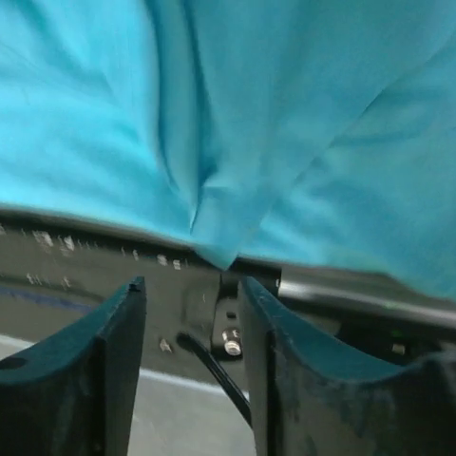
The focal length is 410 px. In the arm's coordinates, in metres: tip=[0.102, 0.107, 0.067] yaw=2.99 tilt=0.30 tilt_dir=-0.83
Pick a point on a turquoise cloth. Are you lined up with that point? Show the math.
Turquoise cloth: pixel (71, 114)
Going straight down, the gripper lands at: (220, 197)
Error right in the picture: about -0.070 m
Error up in the picture: about 0.034 m
Picture right, in the arm's axes = (cos(yaw), sin(yaw)) = (cos(2.99), sin(2.99)) = (-0.989, 0.151)
Picture up, in the arm's axes = (-sin(yaw), cos(yaw)) = (-0.151, -0.989)
Move = error right * picture right + error up * picture up = -0.070 * (-0.989, 0.151) + 0.034 * (-0.151, -0.989) = (0.064, -0.044) m
Target = tip + move = (0.102, 0.107) + (0.064, -0.044) = (0.166, 0.063) m
Length of the move = sqrt(0.064^2 + (-0.044)^2) = 0.078 m
Lined up (within 0.02 m)? 0.078 >= 0.02, so no
